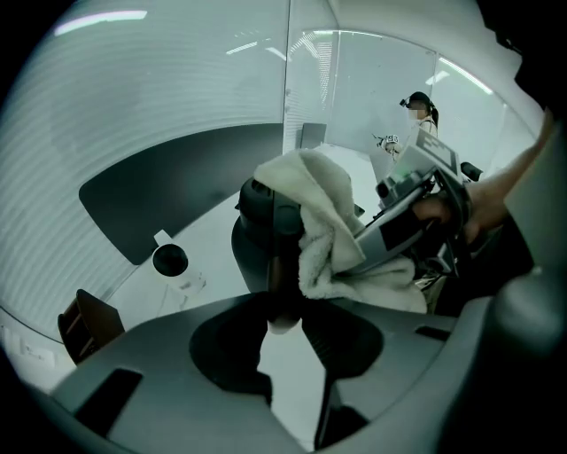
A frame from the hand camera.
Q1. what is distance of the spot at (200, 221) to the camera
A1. It's 40.2 centimetres away.

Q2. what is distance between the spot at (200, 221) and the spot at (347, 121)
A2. It's about 181.1 centimetres.

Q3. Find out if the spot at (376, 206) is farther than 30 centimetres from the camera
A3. Yes.

